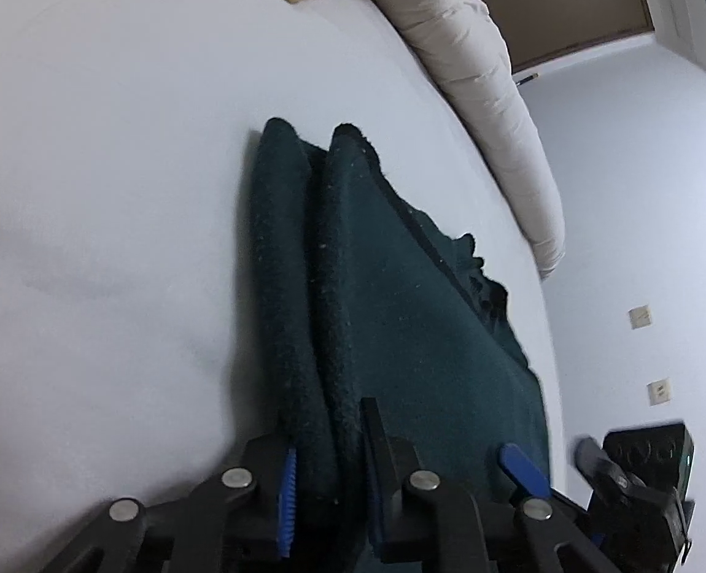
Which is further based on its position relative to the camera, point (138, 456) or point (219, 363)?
point (219, 363)

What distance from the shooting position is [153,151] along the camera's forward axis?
0.10 metres

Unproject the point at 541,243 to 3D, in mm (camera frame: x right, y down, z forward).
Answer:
(484, -116, 874)

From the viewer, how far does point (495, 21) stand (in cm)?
194.2

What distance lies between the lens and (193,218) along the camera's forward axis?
0.11 m

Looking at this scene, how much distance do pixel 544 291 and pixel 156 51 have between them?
1.74 meters

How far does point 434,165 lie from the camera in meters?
0.39

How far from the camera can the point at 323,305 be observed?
0.13 m

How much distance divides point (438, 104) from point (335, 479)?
0.58m

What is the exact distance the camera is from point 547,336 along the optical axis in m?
0.75

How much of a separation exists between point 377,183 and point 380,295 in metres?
0.07

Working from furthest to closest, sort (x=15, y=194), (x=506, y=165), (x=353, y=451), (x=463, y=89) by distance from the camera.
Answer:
1. (x=506, y=165)
2. (x=463, y=89)
3. (x=353, y=451)
4. (x=15, y=194)

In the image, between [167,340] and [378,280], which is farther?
[378,280]

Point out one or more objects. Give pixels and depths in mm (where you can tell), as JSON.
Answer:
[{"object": "white bed sheet", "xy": [50, 191], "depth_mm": 71}, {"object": "beige duvet", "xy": [485, 88], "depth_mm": 587}, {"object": "dark green fleece garment", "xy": [419, 327]}]

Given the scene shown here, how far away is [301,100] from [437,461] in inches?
8.12

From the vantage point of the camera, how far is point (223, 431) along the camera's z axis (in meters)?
0.10

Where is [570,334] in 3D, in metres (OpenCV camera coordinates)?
(0.925, 0.190, 1.393)

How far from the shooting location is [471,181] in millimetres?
534
